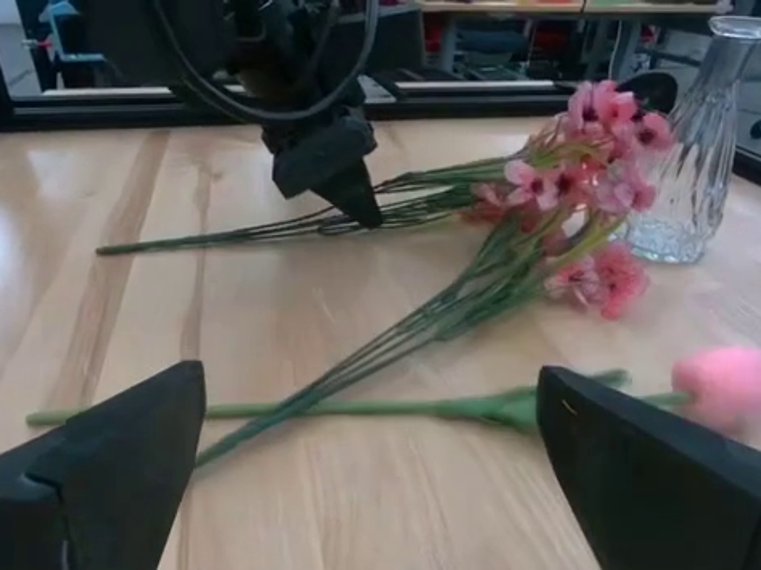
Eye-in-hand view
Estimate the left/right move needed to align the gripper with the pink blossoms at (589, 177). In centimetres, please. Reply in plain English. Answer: Measured left/right from the fingertips, the pink blossoms at (589, 177) sits 13.4 centimetres right.
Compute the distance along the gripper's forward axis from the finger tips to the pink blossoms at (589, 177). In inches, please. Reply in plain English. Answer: The forward distance from the fingertips along the gripper's pointing direction to the pink blossoms at (589, 177) is 7.6 inches.
